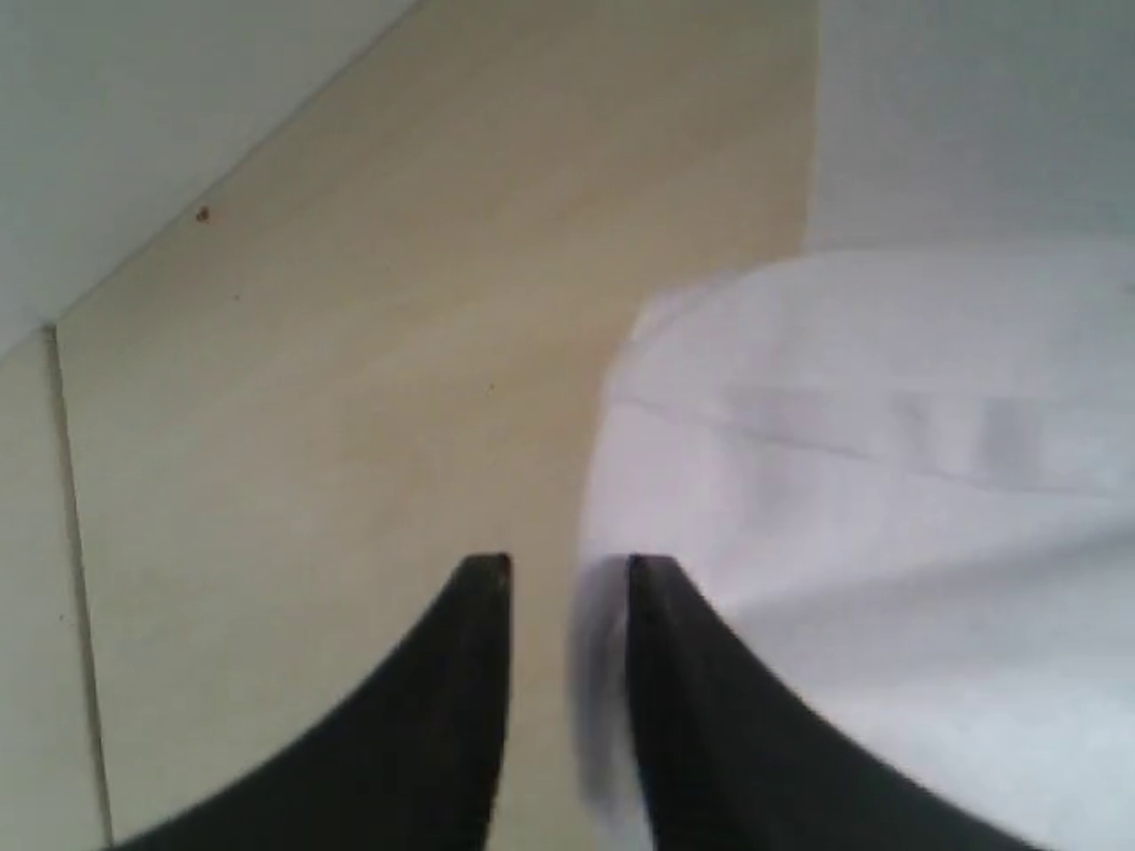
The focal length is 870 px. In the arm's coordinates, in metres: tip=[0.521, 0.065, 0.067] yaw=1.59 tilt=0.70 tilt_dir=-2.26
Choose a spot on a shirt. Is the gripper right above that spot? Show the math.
Shirt: pixel (889, 530)
Where the gripper would land: (797, 554)
Gap right in the image ~ 0.020 m
Gap up in the image ~ 0.007 m
Image right, in the arm's axes = (cos(yaw), sin(yaw)) = (cos(1.59), sin(1.59)) = (-0.019, 1.000)
Image up, in the arm's axes = (-sin(yaw), cos(yaw)) = (-1.000, -0.019)
Move = gap right * image right + gap up * image up = 0.020 * (-0.019, 1.000) + 0.007 * (-1.000, -0.019) = (-0.007, 0.020) m
Target = tip + move = (0.521, 0.065) + (-0.007, 0.020) = (0.514, 0.085) m
Distance to move = sqrt((-0.007)**2 + 0.020**2) = 0.021 m
Lined up (within 0.02 m)? 0.021 >= 0.02, so no
